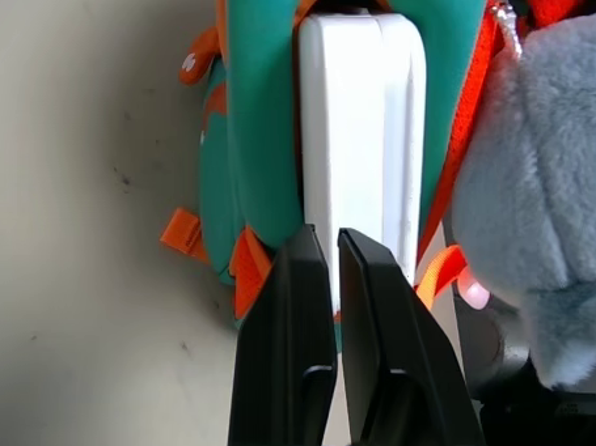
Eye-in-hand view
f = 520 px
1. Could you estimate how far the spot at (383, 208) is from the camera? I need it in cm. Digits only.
15.3
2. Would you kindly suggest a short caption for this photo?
Gripper reaching for a white object
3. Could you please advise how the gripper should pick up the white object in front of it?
Close the jaws gently on its two long sides and lift it slowly, so the fabric around it isn't snagged.
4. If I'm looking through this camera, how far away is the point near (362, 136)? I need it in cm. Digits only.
14.2
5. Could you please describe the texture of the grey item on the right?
Soft, fluffy and plush
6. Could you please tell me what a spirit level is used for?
It is used to check whether a surface is perfectly horizontal or vertical.
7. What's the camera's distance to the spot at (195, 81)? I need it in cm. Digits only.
34.1
